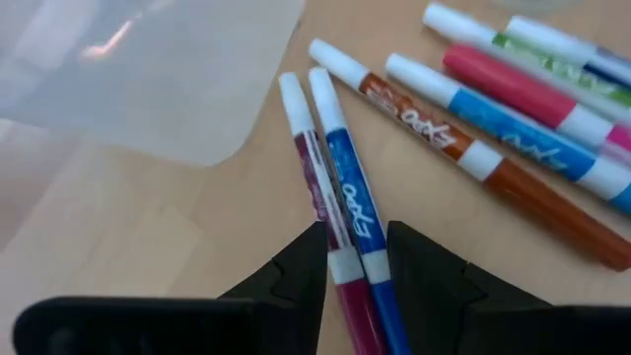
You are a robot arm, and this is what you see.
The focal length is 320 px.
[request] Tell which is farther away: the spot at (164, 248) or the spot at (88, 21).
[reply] spot at (88, 21)
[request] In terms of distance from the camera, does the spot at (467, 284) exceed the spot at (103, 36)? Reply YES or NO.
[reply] NO
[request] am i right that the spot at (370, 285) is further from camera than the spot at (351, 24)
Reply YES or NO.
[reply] NO
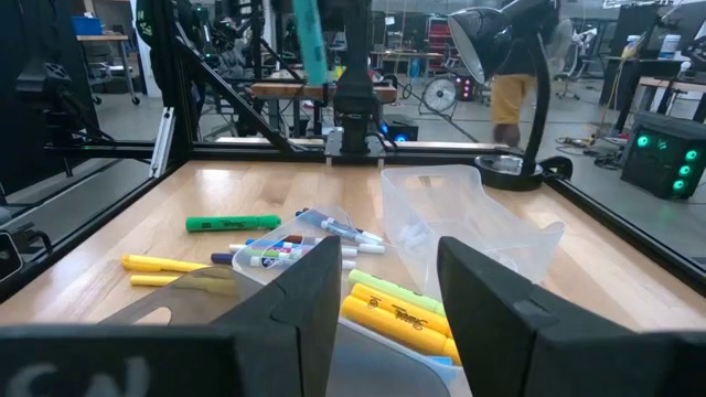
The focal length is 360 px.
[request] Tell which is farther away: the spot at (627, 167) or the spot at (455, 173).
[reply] spot at (627, 167)
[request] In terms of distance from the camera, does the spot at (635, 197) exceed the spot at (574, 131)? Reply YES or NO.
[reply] NO
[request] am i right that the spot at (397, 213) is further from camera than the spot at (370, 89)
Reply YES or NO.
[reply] NO
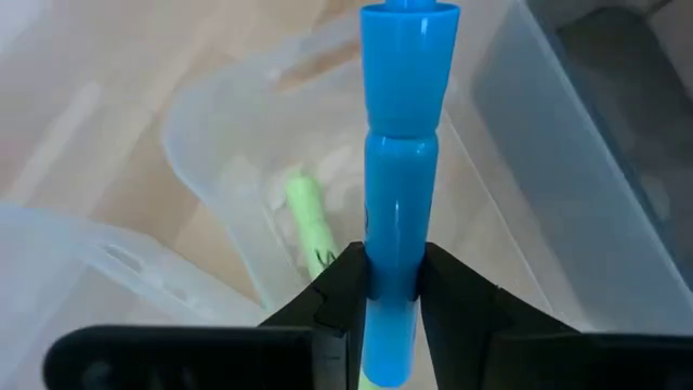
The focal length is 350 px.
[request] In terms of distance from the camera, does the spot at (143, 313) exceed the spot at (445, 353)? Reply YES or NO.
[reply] YES
